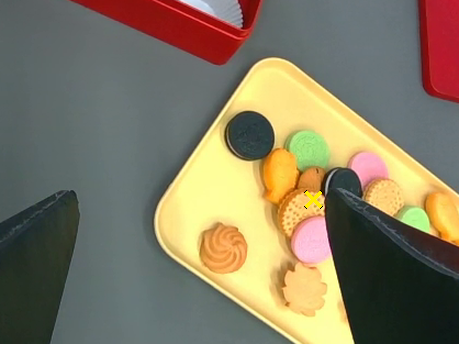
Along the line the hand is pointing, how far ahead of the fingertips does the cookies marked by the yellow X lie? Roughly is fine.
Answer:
Approx. 127mm.
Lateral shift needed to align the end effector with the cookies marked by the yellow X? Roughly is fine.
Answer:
It's 100mm to the right.
